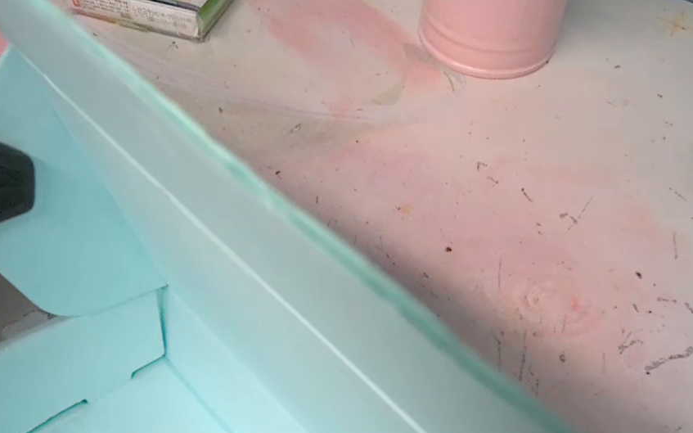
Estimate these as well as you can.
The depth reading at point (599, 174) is 32.7 centimetres.
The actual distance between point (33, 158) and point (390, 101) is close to 24.2 centimetres.
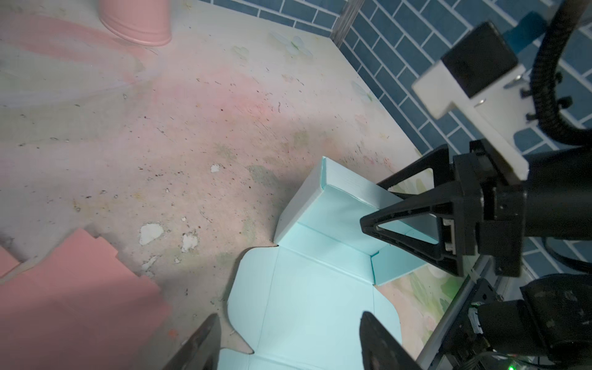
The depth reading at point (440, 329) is 29.6 centimetres.
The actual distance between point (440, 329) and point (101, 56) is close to 58.1 centimetres.
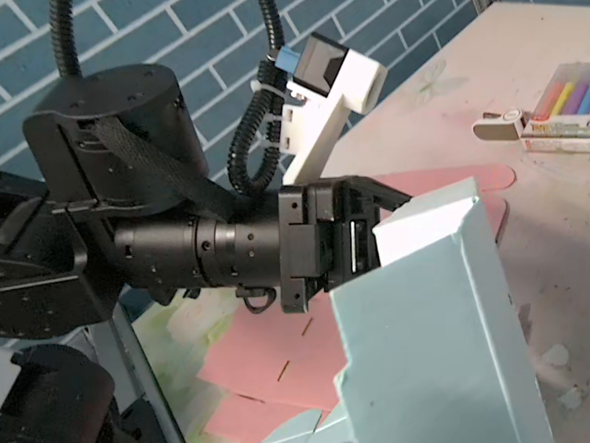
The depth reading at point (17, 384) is 46.4 centimetres.
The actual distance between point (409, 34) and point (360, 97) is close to 62.9 centimetres.
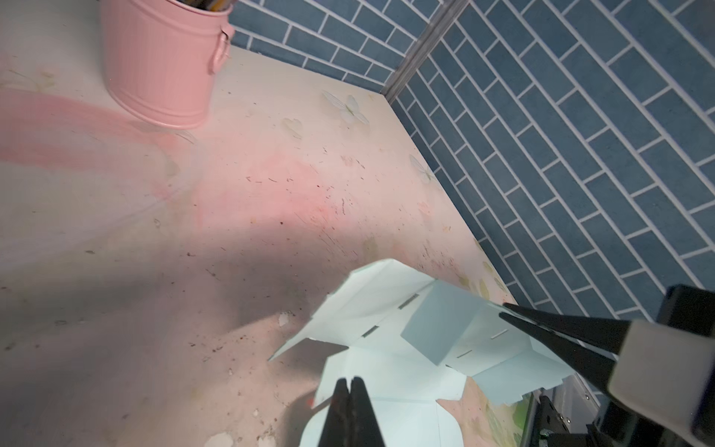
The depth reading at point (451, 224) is 57.8 centimetres.
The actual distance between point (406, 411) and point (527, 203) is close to 55.2 centimetres.
